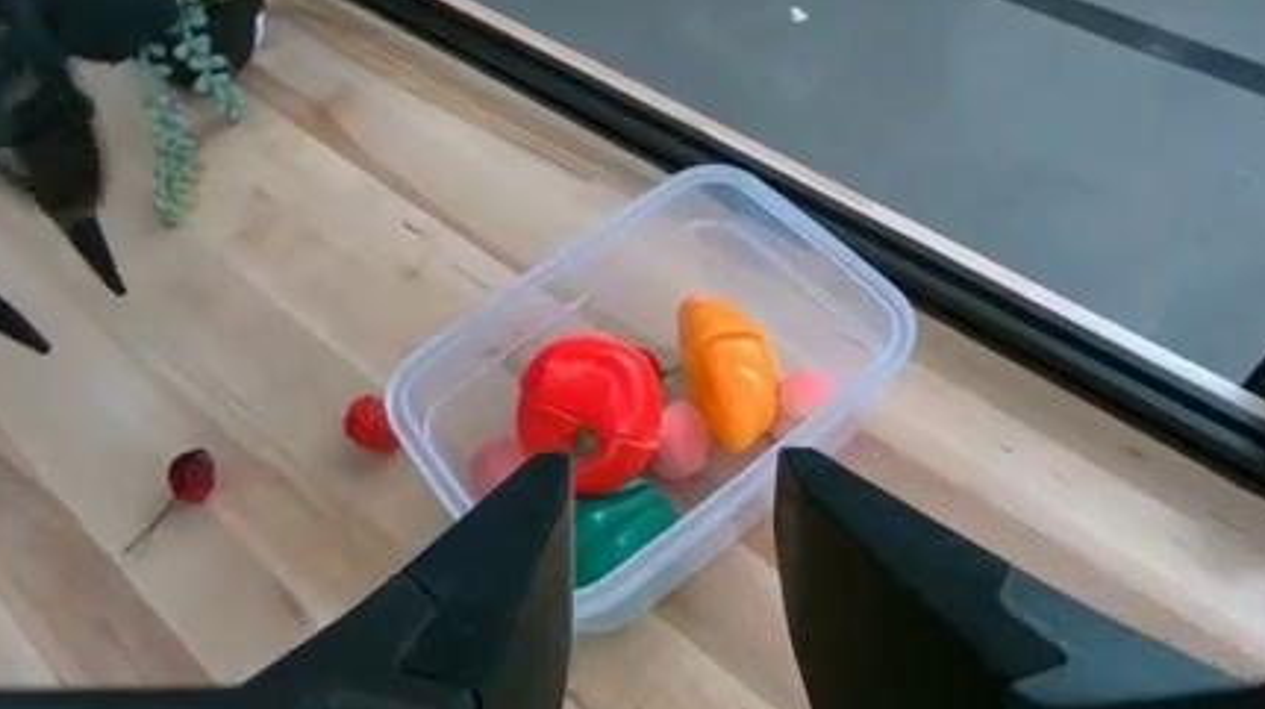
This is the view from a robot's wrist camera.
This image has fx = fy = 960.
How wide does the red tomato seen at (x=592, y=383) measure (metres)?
0.053 metres
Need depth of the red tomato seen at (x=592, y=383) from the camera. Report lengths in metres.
0.358 metres
